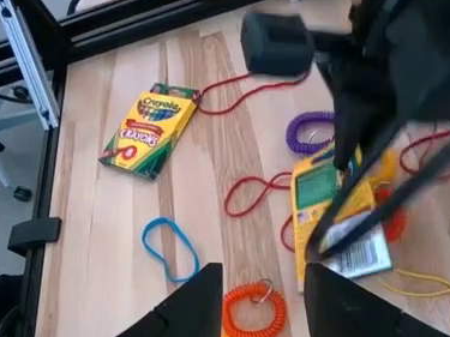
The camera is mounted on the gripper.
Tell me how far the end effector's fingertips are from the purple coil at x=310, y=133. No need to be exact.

28 cm

